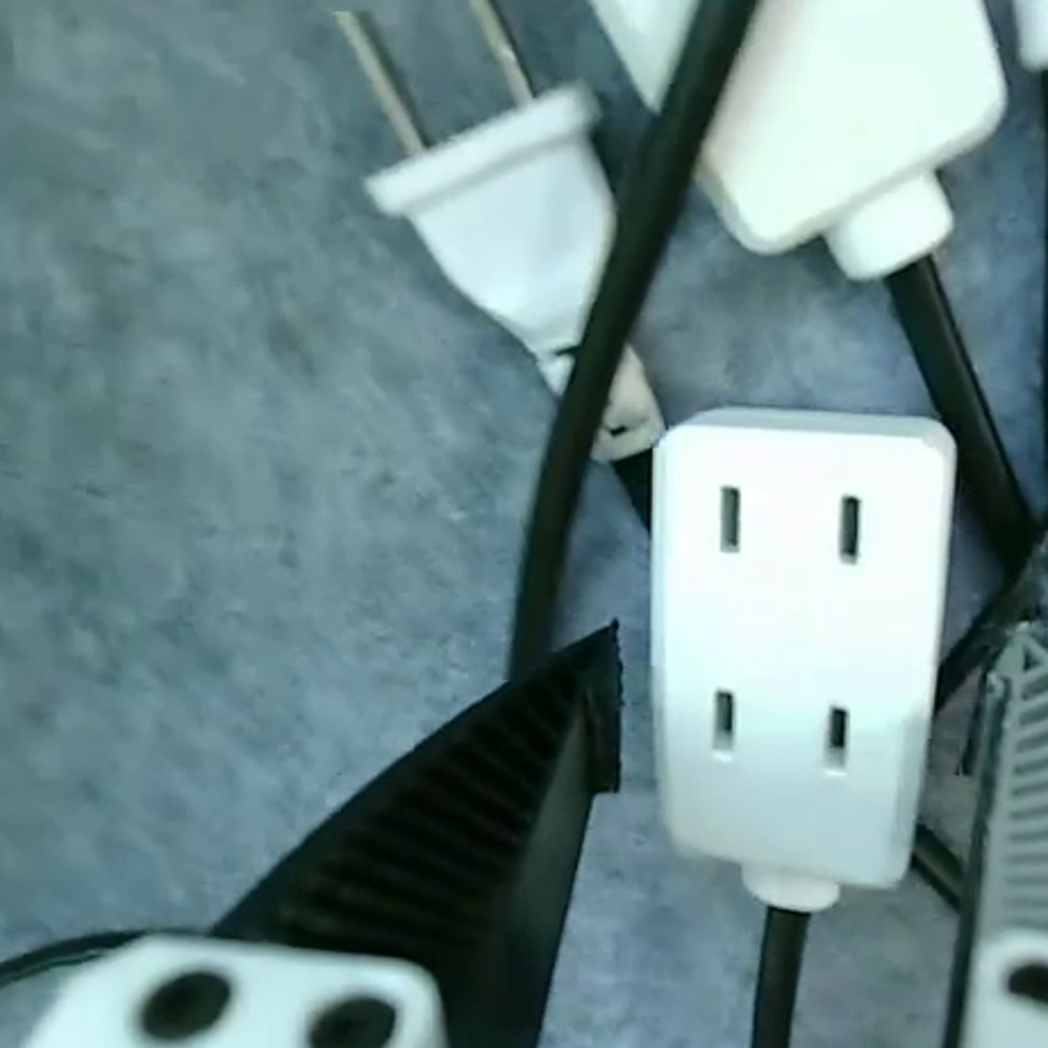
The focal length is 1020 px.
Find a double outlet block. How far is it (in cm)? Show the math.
Position in the image: (799, 633)
Endpoints: (650, 654), (936, 670)
Span in the image = √((936 − 650)² + (670 − 654)²) = 286 px
Real span ≈ 3.1 cm
Distance from the camera = focal length × real span / span in the image = 1020 × 3.1 / 286 = 11.1 cm
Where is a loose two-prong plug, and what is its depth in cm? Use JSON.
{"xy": [496, 203], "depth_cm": 10.2}
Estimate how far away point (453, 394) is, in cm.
12.2
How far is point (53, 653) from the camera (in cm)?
14.2
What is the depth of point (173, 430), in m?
0.127
